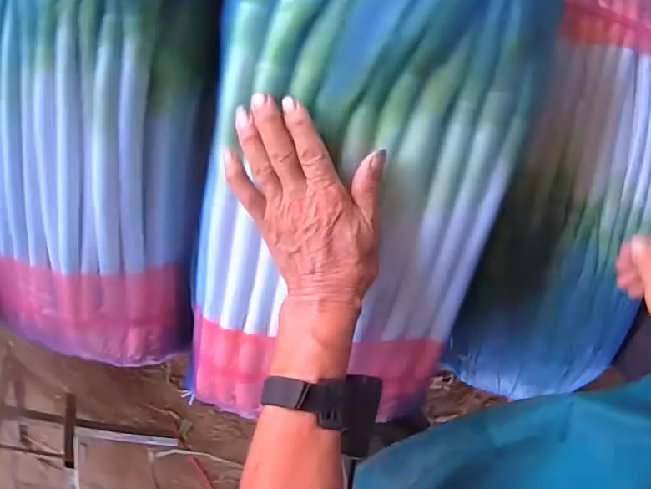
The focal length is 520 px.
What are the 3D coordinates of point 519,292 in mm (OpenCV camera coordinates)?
(260, 68, 663)

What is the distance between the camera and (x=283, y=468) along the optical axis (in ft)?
1.07

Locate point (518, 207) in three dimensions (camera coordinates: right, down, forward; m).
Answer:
(0.254, -0.048, 0.646)

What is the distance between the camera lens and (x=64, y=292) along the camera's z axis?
489 millimetres

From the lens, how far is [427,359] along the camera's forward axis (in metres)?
0.53

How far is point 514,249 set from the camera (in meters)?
0.65

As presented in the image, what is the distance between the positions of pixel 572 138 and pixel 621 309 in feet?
0.86

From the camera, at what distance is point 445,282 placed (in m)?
0.48

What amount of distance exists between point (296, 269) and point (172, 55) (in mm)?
225

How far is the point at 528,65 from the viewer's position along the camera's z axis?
0.39m

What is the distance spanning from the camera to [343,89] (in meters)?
0.39

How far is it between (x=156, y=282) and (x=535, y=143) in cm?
49.8

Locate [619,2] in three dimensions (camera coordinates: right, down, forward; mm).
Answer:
(396, -336, 567)

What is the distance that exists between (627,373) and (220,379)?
0.59m

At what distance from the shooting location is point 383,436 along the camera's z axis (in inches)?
27.23

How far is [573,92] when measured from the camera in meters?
0.60
